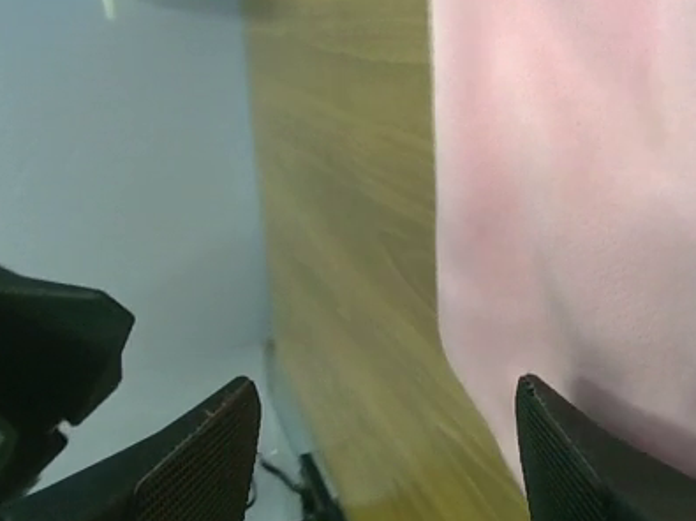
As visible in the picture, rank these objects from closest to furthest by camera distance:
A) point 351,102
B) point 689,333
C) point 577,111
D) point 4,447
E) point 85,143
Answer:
point 689,333, point 577,111, point 4,447, point 351,102, point 85,143

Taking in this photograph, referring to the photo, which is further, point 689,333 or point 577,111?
point 577,111

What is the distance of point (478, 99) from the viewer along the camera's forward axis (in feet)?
0.512

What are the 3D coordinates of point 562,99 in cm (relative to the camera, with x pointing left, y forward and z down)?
(-4.2, 13.3, -3.1)

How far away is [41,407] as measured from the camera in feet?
0.783

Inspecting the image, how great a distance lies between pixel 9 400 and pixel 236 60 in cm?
49.2

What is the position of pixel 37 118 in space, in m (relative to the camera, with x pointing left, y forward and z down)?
(0.275, 0.650, -0.126)

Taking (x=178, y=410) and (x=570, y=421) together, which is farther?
(x=178, y=410)

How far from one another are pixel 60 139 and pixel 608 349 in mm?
625

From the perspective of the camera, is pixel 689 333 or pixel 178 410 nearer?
pixel 689 333

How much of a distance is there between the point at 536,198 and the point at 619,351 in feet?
0.123

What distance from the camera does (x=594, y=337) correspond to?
135 millimetres

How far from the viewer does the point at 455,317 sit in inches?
7.76

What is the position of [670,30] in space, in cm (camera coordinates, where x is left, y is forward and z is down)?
(-5.1, 10.6, -3.6)

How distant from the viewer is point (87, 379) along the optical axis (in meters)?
0.215

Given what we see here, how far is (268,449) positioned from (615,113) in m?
0.722

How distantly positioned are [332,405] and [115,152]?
0.343 m

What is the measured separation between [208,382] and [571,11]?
704 millimetres

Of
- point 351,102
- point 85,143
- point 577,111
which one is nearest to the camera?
point 577,111

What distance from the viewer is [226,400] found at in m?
0.131

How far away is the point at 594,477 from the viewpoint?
0.086 metres

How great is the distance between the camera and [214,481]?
0.377ft

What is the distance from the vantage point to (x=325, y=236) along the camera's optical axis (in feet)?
1.439
